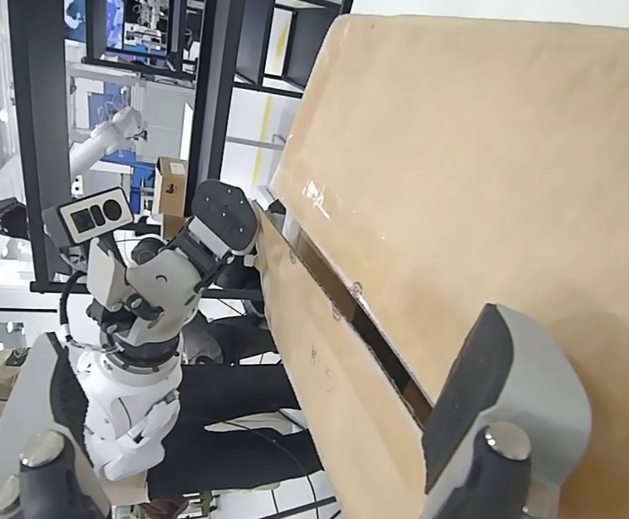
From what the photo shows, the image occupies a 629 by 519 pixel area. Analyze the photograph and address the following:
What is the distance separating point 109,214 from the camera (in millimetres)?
334

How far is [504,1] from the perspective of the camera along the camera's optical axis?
36.0 centimetres

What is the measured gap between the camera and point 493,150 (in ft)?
0.465

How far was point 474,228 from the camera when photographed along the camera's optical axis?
0.469ft

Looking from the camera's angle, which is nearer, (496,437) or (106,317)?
(496,437)

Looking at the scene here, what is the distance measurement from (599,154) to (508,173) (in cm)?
2.6

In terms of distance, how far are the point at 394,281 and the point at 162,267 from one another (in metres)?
0.195

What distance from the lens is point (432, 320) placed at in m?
0.143

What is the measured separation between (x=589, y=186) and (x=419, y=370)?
74 millimetres

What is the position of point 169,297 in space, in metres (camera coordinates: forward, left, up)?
(0.287, 0.109, -0.032)

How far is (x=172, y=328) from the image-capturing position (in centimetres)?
30.0

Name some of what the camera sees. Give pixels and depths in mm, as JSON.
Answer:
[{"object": "box", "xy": [583, 208], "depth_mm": 116}]

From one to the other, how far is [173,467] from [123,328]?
0.619 meters

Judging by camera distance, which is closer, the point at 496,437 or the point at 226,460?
the point at 496,437

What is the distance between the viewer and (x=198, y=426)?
803 millimetres

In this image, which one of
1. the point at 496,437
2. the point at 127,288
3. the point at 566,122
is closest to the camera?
the point at 496,437

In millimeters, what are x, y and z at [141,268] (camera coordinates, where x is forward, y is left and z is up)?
(286, 128, -11)

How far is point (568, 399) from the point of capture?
78 millimetres
